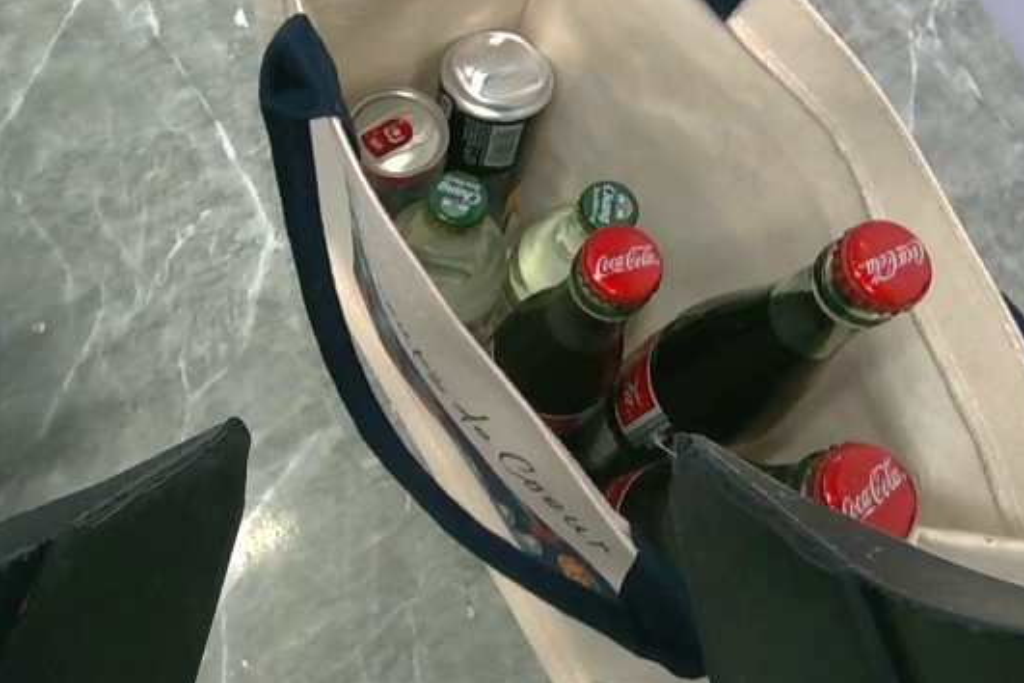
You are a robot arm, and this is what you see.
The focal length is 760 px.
Sweeping a ruler's edge bottom-to-top across the picture, which object does it meet first, the smaller red cap at pixel (x=619, y=259) or the cola bottle at pixel (x=724, y=371)?
a. the cola bottle
b. the smaller red cap
a. the cola bottle

Would rotating the camera to the left push the canvas bag at pixel (x=710, y=91) further from the centre of view?
a. no
b. yes
b. yes

Reading the photo left to right like a line of English text, do you come to the cola bottle at pixel (x=724, y=371) after or before the photo's centre?
a. after
b. before
a. after

